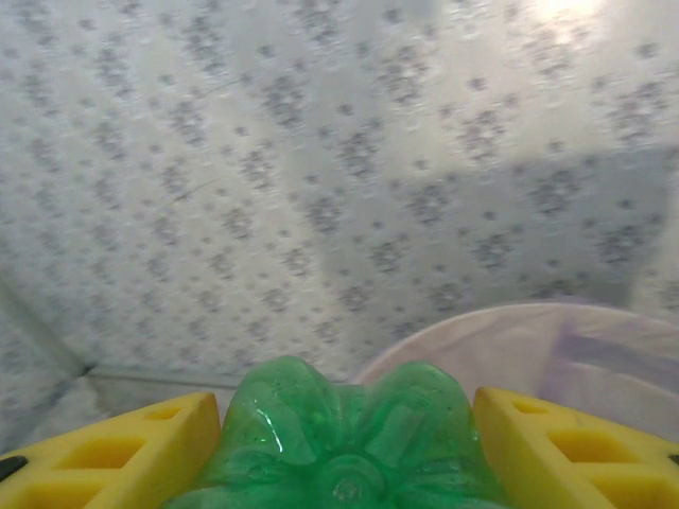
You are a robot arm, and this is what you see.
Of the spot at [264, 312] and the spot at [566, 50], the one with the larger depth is the spot at [264, 312].
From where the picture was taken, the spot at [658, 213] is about 36.4cm away.
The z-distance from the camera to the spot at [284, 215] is 48.1cm.
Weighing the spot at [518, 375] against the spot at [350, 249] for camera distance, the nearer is the spot at [518, 375].
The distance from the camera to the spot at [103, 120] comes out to 46.4cm.
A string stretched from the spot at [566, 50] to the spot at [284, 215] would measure 31.0cm.
